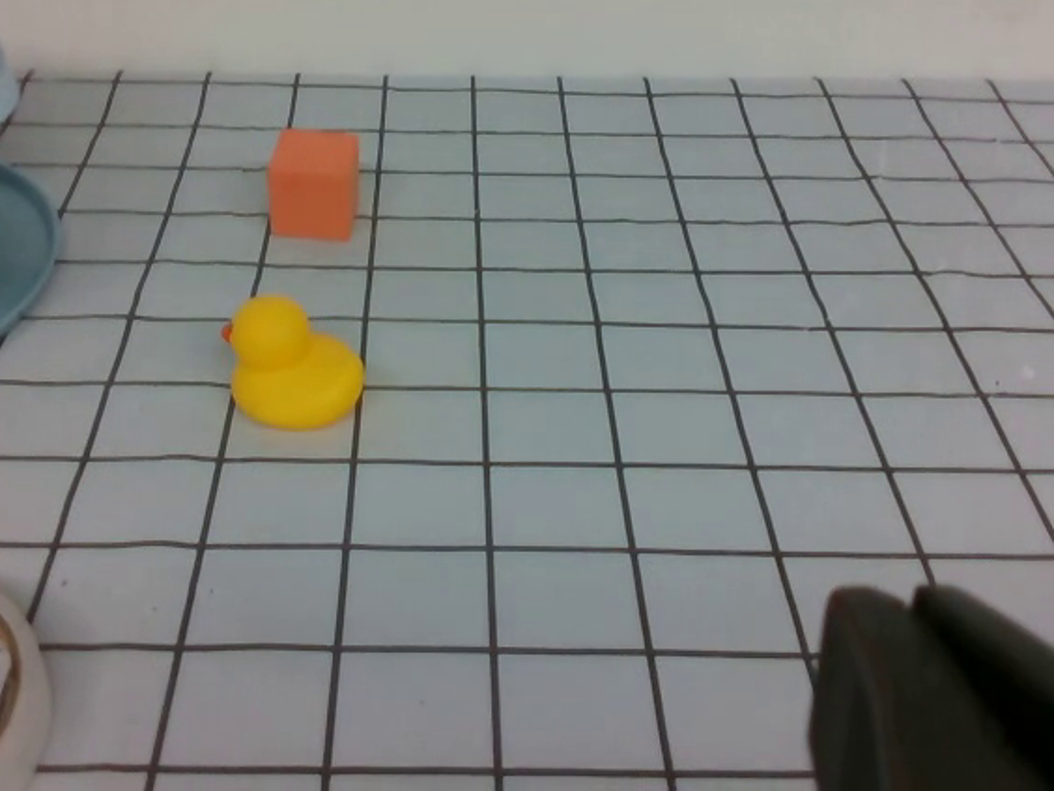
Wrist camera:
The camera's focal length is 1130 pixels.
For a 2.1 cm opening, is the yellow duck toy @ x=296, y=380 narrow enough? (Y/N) N.
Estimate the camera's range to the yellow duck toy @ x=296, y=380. Somewhere near 40.9 cm.
